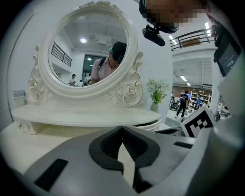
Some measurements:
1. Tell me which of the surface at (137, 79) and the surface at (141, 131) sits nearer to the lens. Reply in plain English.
Should be the surface at (141, 131).
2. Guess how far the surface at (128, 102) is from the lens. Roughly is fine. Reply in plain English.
The camera is 12 in from the surface at (128, 102).
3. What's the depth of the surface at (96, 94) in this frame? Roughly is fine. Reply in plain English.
I'd estimate 9 in.
